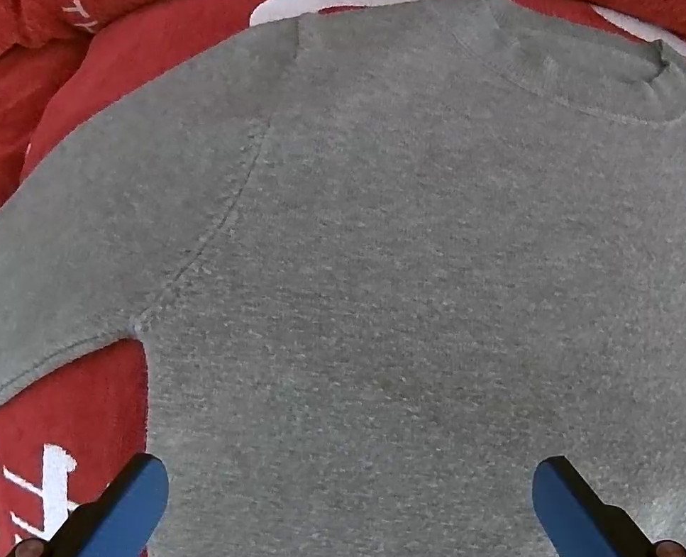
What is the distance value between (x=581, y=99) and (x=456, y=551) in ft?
0.748

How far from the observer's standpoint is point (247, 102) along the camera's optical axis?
7.94 inches

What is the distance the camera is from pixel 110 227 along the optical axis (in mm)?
194

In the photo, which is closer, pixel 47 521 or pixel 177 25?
pixel 47 521

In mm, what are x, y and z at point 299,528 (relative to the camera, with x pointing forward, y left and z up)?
(151, 17, -98)

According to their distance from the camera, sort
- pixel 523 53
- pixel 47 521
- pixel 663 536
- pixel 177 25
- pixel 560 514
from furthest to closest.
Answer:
pixel 177 25, pixel 523 53, pixel 47 521, pixel 663 536, pixel 560 514

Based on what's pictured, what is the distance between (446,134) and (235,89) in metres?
0.107

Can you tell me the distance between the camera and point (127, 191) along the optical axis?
0.197 metres

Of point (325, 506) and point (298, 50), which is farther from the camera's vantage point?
point (298, 50)

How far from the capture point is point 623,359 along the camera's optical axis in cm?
15.7

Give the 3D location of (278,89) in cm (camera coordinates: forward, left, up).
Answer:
(20.2, 3.2, 9.5)

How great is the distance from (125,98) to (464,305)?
21.7cm

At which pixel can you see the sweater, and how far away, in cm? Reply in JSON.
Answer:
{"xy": [414, 287], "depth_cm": 17.2}

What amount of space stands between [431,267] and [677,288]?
12.3 centimetres

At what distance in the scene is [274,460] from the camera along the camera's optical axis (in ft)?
0.522

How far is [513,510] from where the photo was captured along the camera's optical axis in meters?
0.144

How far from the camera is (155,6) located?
0.266 m

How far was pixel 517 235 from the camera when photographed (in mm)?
176
